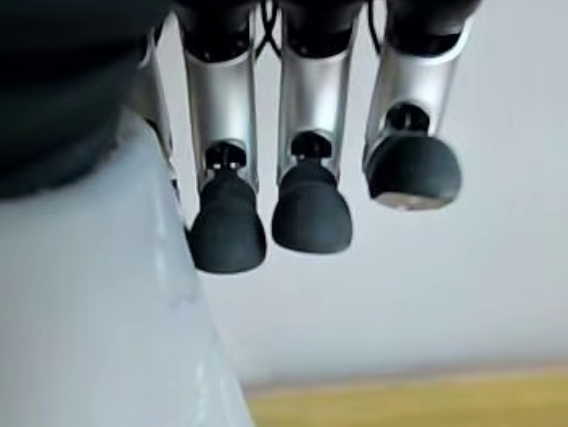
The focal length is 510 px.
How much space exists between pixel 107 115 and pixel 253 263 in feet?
0.246

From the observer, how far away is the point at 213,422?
0.079m

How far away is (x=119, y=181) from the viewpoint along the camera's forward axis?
6.1 centimetres

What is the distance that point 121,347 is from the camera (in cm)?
5.8

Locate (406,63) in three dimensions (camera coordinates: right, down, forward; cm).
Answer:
(2.7, -3.4, 12.4)

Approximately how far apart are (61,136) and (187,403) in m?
0.042

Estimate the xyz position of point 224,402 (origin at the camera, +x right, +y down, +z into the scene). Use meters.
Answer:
(-0.010, 0.033, 0.084)

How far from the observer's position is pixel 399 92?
0.423ft

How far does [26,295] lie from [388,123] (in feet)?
0.335

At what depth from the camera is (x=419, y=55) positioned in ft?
0.402

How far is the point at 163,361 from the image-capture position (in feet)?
0.216

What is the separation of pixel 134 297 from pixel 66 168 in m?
0.017

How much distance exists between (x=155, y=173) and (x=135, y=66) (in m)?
0.015

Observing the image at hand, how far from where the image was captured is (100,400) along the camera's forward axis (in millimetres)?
56

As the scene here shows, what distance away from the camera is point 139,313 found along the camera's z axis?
0.059 m

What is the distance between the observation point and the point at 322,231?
0.133 m

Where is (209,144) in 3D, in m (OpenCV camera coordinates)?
(-0.020, -0.018, 0.136)
